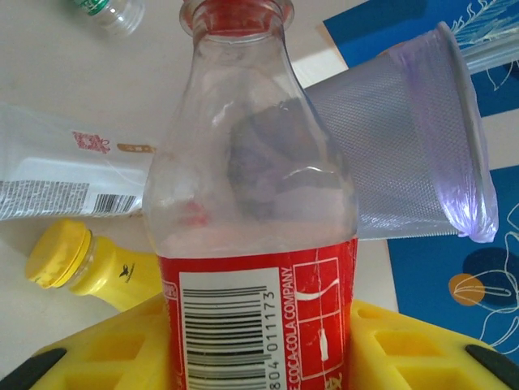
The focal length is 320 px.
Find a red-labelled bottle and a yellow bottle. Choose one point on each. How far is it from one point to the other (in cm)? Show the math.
Red-labelled bottle: pixel (251, 201), depth ≈ 6.7 cm
Yellow bottle: pixel (73, 259), depth ≈ 19.0 cm
Offset across the image ≈ 11.7 cm
Depth offset = 19.0 − 6.7 = 12.3 cm
Straight-line distance = √(offset across the image² + depth offset²) = √(11.7² + 12.3²) = 17.0 cm
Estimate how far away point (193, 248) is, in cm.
6.4
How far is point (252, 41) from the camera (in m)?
0.083
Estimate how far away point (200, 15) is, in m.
0.083
